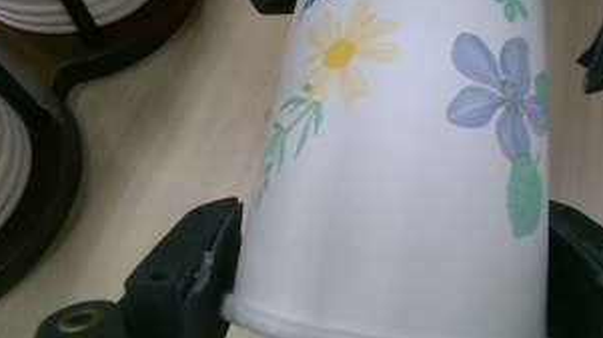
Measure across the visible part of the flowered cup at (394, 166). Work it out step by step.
Physical span ≈ 4.4 cm
Edge pixels: (261, 166), (547, 166)
Span in the image = 547 - 261 = 286 px
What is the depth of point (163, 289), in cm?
6.1
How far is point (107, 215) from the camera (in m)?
0.150
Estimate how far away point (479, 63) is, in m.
0.061
